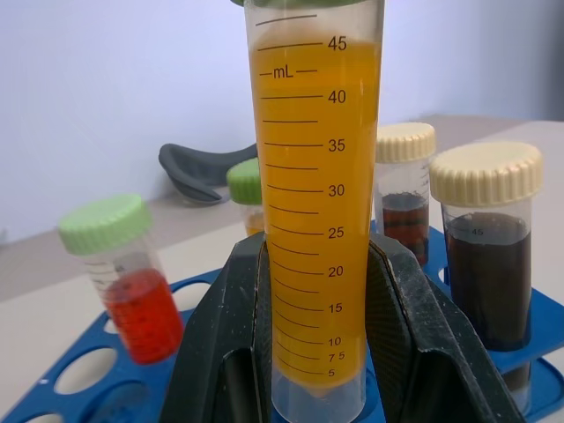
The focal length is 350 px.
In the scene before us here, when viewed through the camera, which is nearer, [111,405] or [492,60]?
[111,405]

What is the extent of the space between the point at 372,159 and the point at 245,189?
0.293 feet

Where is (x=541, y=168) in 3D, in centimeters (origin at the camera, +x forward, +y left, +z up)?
(11.6, -8.7, 1.4)

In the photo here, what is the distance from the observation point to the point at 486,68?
2.584 ft

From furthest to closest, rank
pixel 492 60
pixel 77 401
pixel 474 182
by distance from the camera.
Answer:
pixel 492 60 → pixel 77 401 → pixel 474 182

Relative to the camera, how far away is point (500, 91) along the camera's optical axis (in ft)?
2.69

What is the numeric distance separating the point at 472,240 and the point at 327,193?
8.3 centimetres

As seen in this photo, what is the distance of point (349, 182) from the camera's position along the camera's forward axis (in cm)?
7.4

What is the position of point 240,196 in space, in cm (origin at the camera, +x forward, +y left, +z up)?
(16.1, 1.9, 0.7)

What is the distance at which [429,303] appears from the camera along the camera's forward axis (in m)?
0.06

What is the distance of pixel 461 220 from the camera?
0.423ft

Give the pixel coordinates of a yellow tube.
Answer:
(250, 189)

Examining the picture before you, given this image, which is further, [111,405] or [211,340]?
[111,405]

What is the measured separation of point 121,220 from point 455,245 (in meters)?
0.14

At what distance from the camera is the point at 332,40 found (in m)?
0.06

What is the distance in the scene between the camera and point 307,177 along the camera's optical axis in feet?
0.24

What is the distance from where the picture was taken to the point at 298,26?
0.211 ft
